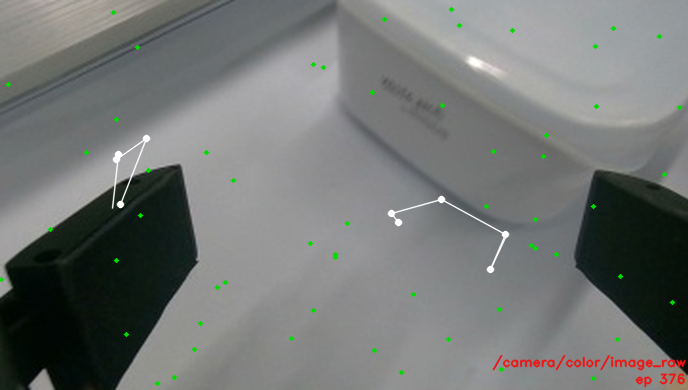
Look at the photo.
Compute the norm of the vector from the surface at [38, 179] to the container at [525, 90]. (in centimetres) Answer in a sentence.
The estimated distance from the container at [525, 90] to the surface at [38, 179] is 16.9 cm.
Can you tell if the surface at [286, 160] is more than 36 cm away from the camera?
No
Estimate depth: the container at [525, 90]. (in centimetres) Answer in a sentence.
Judging by eye, the container at [525, 90] is 10.1 cm from the camera.
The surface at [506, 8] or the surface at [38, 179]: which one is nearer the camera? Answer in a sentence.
Between the surface at [506, 8] and the surface at [38, 179], the lens is nearest to the surface at [506, 8].
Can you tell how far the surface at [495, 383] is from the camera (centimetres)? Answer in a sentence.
The surface at [495, 383] lies at roughly 12.4 cm from the camera.
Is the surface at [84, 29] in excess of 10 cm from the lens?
Yes
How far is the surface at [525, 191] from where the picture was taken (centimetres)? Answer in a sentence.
The surface at [525, 191] has a depth from the camera of 13.3 cm.
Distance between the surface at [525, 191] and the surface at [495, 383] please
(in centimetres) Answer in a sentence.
The vector from the surface at [525, 191] to the surface at [495, 383] has a length of 6.1 cm.
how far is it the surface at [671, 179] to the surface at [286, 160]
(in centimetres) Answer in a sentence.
The actual distance between the surface at [671, 179] and the surface at [286, 160] is close to 16.0 cm.
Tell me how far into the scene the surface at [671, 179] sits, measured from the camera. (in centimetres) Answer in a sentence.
Measured from the camera, the surface at [671, 179] is 16.6 cm away.
